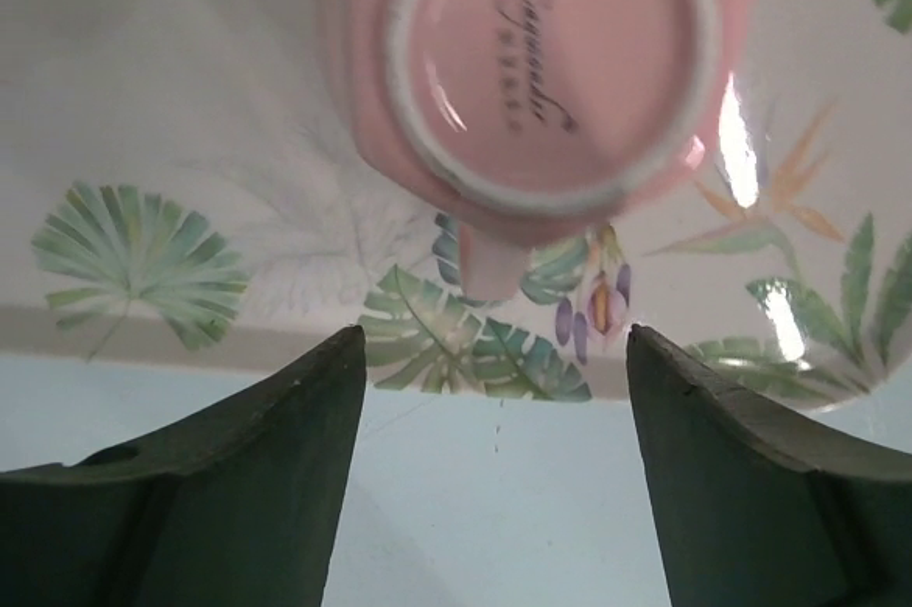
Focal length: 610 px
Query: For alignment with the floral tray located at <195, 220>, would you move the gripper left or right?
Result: left
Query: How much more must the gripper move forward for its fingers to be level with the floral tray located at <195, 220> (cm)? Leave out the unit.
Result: 6.5
